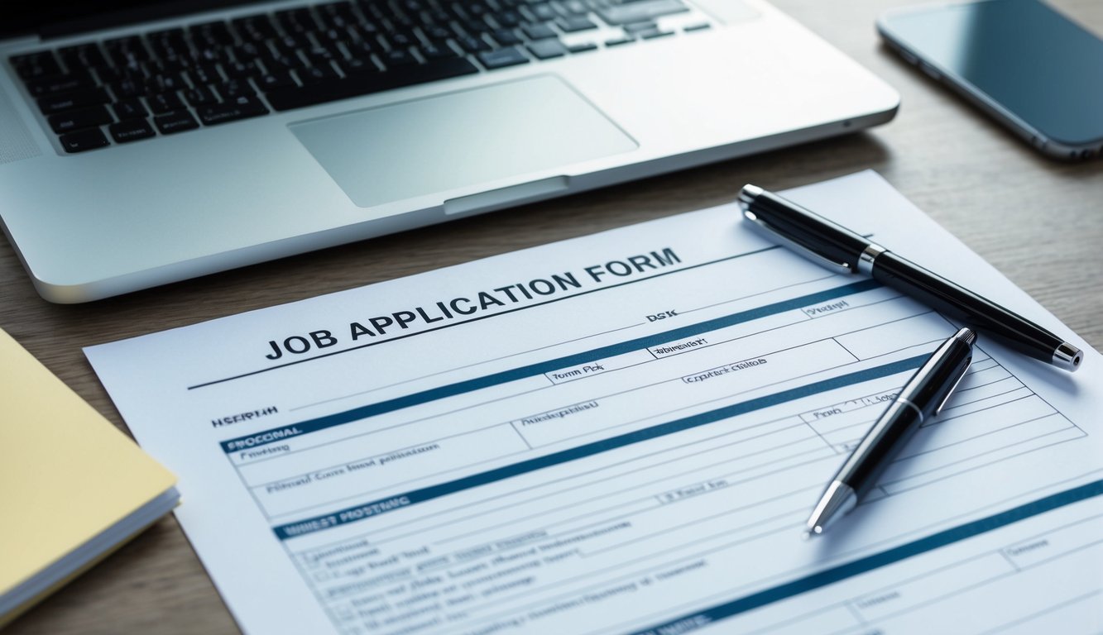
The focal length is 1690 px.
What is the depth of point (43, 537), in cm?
45.0
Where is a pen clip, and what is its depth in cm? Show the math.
Pixel: (793, 244)
Endpoints: (744, 215), (853, 273)
Size in the image = √((853 − 744)² + (273 − 215)²) = 123 px
True size ≈ 4.2 cm
Depth = focal length × true size / size in the image = 1690 × 4.2 / 123 = 57.7 cm
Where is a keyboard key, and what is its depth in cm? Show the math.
Pixel: (368, 84)
Endpoints: (269, 102), (472, 64)
Size in the image = √((472 − 269)² + (102 − 64)²) = 207 px
True size ≈ 7.5 cm
Depth = focal length × true size / size in the image = 1690 × 7.5 / 207 = 61.2 cm
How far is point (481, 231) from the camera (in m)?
0.577
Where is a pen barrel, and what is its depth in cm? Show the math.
Pixel: (966, 307)
Endpoints: (875, 260), (1056, 350)
Size in the image = √((1056 − 875)² + (350 − 260)²) = 202 px
True size ≈ 6.5 cm
Depth = focal length × true size / size in the image = 1690 × 6.5 / 202 = 54.4 cm
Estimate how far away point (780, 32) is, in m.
0.664
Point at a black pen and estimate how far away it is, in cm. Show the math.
Pixel: (898, 274)
Endpoints: (739, 198), (1080, 360)
Size in the image = √((1080 − 739)² + (360 − 198)²) = 378 px
True size ≈ 12.5 cm
Depth = focal length × true size / size in the image = 1690 × 12.5 / 378 = 55.9 cm
